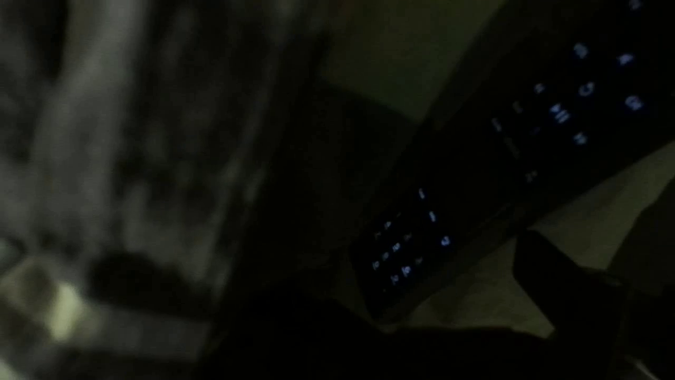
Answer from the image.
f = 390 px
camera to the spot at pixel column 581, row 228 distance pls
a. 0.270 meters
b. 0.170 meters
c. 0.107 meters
b.

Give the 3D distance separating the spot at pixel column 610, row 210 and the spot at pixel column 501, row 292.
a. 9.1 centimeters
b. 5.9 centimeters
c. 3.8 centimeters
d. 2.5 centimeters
b.

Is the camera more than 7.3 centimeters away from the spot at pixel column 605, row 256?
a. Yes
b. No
a.

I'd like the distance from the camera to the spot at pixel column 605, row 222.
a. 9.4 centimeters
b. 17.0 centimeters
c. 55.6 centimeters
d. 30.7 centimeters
b.

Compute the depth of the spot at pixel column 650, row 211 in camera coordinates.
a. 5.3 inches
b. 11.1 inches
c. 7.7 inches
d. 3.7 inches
c.

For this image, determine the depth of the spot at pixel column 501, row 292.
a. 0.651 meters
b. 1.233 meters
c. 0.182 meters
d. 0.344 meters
c.

